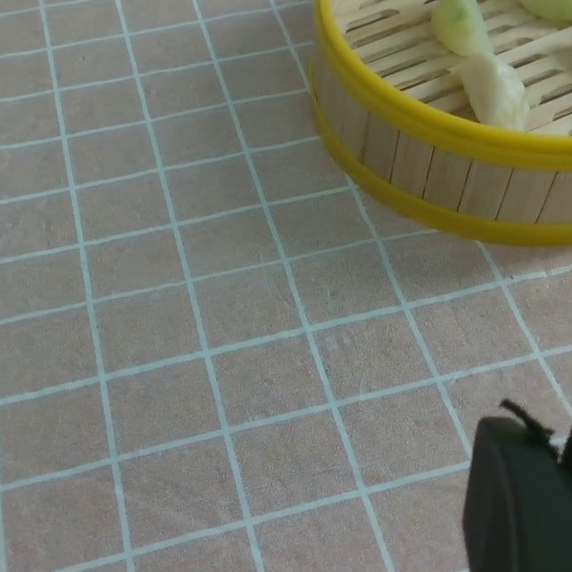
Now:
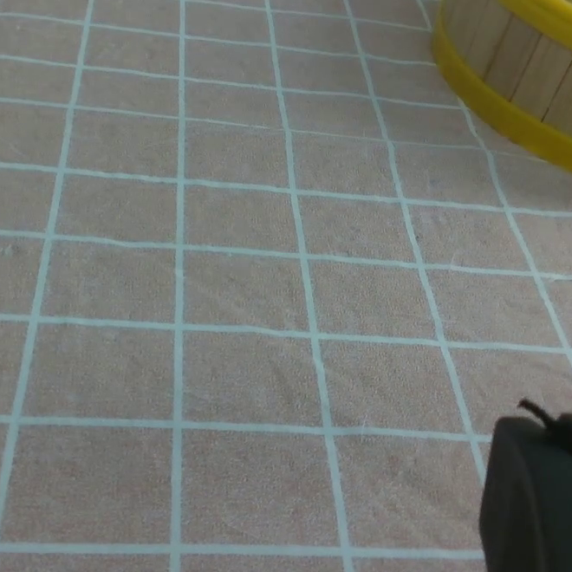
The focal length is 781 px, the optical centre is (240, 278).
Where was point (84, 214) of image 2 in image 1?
[23, 450]
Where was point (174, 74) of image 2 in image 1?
[74, 243]
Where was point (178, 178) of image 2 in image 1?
[99, 376]
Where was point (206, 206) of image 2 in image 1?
[130, 400]
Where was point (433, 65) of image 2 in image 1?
[317, 138]
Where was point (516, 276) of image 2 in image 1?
[421, 387]
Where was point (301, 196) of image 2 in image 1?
[214, 357]
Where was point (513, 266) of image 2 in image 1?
[417, 376]
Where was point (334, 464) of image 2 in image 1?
out of view
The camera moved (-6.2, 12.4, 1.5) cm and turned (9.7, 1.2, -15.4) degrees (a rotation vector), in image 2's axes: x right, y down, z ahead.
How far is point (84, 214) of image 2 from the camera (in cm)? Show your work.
Match in image 1: (23, 450)
Lens distortion: small
Corrected for the turn = (23, 450) rotated by (-9.7, -1.2, 15.4) degrees = (-64, 524)
Disparity in y = 524 - 214 = 310 px
Pixels from centre = 524 - 278 = 246 px
Depth = (focal length * move down - pixels from centre * move ahead) / disparity = (781 * 12.4 - 246 * 1.5) / 310 = (9684.4 - 369) / 310 = 9315.4 / 310 = 30.0 cm
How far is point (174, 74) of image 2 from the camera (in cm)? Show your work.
Match in image 1: (74, 243)
Lens distortion: small
Corrected for the turn = (74, 243) rotated by (-9.7, -1.2, 15.4) degrees = (54, 329)
Disparity in y = 329 - 74 = 255 px
Pixels from centre = 329 - 278 = 51 px
Depth = (focal length * move down - pixels from centre * move ahead) / disparity = (781 * 12.4 - 51 * 1.5) / 255 = (9684.4 - 76.5) / 255 = 9607.9 / 255 = 37.7 cm
